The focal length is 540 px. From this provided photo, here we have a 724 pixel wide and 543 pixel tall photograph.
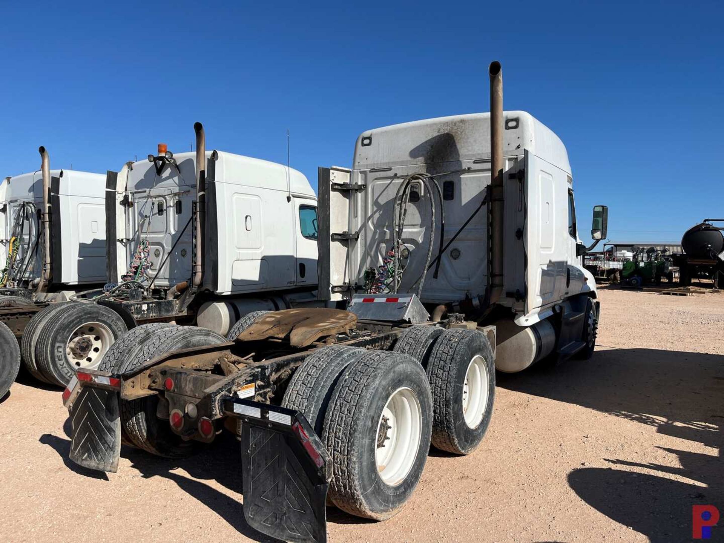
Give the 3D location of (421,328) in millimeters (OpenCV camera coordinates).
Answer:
(520, 500, 4762)

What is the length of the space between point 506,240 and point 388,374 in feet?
10.6

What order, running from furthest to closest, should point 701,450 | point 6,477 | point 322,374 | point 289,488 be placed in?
point 701,450 → point 6,477 → point 322,374 → point 289,488

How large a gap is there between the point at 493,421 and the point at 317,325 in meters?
2.31

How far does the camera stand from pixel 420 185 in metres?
6.56

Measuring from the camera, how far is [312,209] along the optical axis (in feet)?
33.4

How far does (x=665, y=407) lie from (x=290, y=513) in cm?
477

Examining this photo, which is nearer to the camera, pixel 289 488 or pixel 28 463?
pixel 289 488

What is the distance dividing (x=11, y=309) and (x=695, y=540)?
7487mm

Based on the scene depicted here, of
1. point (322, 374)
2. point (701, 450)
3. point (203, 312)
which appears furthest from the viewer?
point (203, 312)

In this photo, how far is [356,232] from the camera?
6.88 m

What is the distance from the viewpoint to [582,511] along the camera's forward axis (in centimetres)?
348

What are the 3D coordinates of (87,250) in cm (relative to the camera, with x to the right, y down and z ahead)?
(-494, -38, 972)

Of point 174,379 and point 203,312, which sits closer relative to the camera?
point 174,379

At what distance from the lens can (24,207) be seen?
9.70 meters

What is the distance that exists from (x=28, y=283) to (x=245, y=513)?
869 cm

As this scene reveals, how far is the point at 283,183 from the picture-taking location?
30.6 feet

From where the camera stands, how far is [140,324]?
25.0 feet

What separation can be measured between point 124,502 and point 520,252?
4403mm

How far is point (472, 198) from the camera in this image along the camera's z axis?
20.7 feet

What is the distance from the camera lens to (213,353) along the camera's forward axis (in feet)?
13.6

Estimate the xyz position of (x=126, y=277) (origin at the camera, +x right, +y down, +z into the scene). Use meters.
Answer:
(-3.79, 0.09, 8.70)

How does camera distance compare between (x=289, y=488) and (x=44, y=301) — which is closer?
(x=289, y=488)
